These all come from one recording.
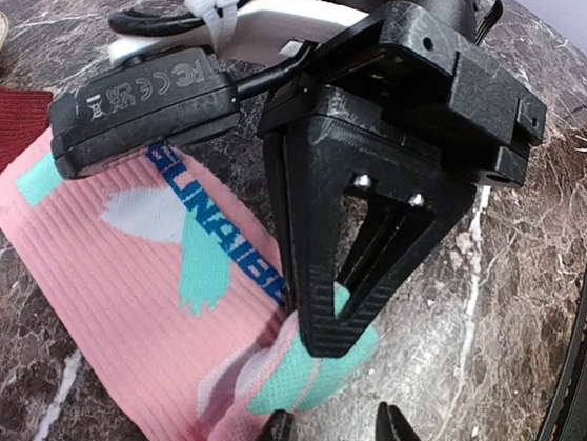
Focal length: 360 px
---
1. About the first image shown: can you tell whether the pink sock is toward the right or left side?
left
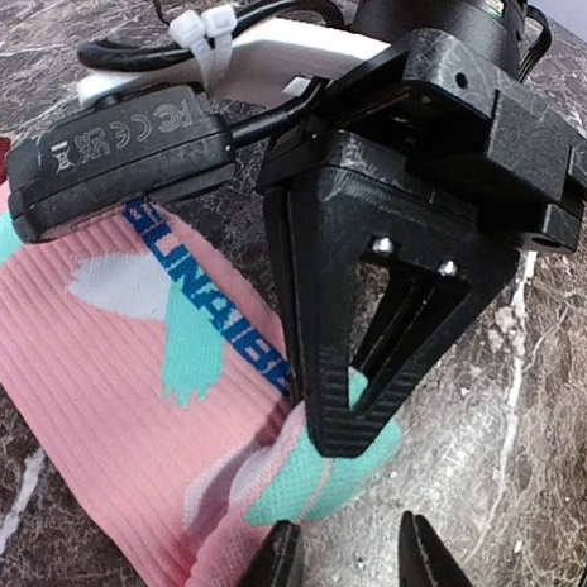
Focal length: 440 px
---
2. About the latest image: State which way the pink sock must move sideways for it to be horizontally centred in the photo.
right
